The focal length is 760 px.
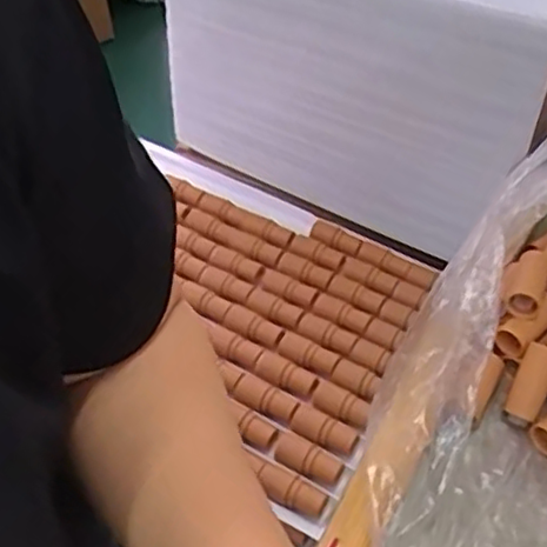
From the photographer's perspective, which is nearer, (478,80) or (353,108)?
(478,80)

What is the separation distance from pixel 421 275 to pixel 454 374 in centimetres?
35.7

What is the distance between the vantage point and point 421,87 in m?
0.755

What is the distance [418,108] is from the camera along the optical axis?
0.769 metres

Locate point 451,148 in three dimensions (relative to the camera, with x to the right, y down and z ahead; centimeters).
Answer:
(18.4, -12.9, 77.9)

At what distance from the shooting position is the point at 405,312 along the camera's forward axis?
2.412 ft

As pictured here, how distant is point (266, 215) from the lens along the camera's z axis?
852 millimetres

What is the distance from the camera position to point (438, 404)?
0.420m

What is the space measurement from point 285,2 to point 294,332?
0.342 m

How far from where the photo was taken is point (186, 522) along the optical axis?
1.049ft

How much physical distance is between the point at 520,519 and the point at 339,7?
52.1 cm

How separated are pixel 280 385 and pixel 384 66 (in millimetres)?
333

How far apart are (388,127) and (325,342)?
9.80 inches

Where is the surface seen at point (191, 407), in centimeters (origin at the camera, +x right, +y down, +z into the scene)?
(-3.7, 6.1, 35.2)

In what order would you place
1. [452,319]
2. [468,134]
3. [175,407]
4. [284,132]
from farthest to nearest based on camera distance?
[284,132], [468,134], [452,319], [175,407]

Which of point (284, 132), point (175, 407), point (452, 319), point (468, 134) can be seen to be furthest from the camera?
point (284, 132)

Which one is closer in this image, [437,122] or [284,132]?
[437,122]

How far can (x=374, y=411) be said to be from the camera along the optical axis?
42.4 cm

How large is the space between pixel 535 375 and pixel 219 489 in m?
0.228

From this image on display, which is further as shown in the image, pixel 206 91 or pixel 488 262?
pixel 206 91

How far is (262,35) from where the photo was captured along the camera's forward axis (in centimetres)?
82.2

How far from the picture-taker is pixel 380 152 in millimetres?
837

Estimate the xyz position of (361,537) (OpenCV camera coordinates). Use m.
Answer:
(0.045, 0.133, 0.387)
